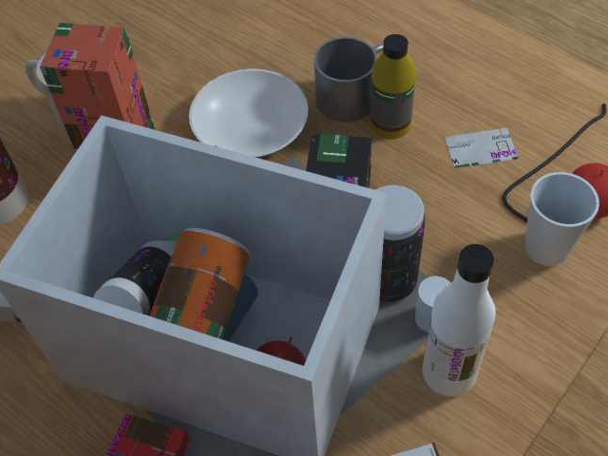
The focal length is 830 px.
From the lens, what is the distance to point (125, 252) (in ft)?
3.132

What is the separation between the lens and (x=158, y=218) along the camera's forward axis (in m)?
0.946

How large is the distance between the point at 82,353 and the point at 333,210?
0.930ft

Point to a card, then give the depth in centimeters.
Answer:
[481,147], 107.7 centimeters

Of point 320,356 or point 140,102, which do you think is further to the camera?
point 140,102

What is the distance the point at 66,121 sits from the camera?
38.65 inches

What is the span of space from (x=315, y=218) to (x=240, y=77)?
0.374m

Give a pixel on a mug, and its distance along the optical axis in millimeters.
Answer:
[344,66], 1136 millimeters

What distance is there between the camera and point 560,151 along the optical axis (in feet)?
3.485

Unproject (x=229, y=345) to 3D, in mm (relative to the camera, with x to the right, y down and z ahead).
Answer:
(-62, 97, 687)

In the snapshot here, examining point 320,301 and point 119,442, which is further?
point 320,301

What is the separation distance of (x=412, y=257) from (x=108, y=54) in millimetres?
400

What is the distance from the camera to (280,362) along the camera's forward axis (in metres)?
0.676

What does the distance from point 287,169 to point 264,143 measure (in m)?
0.309

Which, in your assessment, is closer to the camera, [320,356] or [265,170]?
[320,356]

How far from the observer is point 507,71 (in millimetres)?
1154

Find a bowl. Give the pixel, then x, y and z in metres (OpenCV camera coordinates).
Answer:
(249, 112), at (-0.074, -0.157, 1.124)

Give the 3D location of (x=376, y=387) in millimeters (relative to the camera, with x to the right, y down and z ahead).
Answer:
(79, 173, 895)

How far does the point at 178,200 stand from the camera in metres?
0.899

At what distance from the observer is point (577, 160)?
1060mm

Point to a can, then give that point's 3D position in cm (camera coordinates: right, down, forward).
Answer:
(201,281), at (-9.7, 5.1, 79.3)
